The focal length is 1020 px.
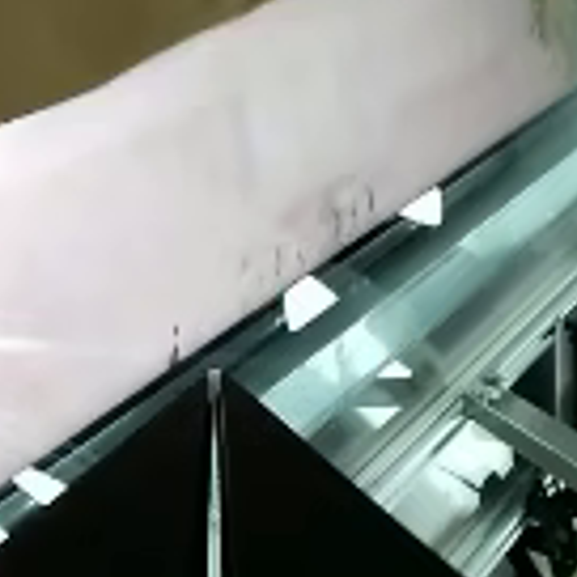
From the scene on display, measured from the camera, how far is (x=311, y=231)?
0.491 metres

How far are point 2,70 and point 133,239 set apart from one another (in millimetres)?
91

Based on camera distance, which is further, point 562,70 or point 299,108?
point 562,70

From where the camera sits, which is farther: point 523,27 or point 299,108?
point 523,27

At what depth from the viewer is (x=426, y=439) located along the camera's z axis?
61.1 cm

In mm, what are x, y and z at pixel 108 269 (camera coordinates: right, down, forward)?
(-69, -7, 388)

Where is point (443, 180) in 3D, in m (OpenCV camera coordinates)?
(0.091, -0.064, 0.612)

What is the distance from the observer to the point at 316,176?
18.89 inches

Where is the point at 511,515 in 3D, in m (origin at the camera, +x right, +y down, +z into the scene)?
(0.155, 0.159, 0.732)

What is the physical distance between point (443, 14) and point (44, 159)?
0.268 metres

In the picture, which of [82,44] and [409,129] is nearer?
[82,44]

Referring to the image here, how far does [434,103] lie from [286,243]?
13.3 centimetres

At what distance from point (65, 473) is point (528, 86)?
407 millimetres

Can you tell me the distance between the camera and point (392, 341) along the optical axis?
57.5 centimetres

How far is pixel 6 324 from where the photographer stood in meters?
0.355

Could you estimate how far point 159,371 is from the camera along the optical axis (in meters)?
0.429

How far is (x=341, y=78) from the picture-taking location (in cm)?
47.8

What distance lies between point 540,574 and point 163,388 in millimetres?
460

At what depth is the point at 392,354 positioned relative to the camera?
0.577 m

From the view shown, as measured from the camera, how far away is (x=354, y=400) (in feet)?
1.830

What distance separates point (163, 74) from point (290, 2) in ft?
0.261
